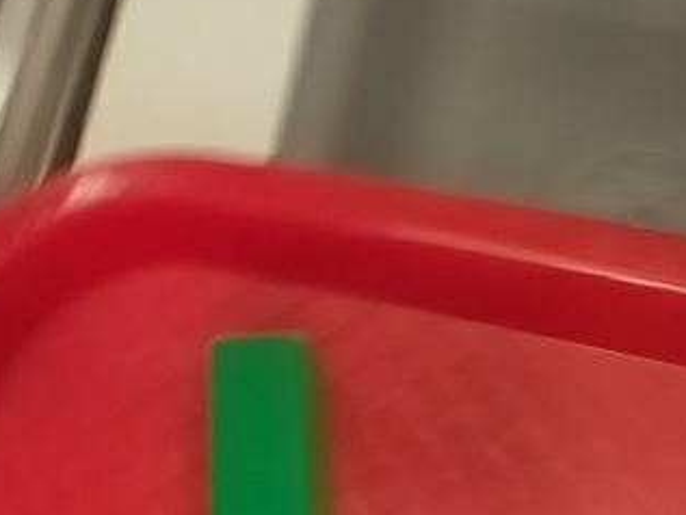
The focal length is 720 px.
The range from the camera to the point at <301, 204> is 17.3 centimeters.
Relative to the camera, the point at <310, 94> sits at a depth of 20.5 centimeters.
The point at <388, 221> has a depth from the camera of 17.0 centimeters.
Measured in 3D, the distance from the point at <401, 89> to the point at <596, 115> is 5.2 centimeters.
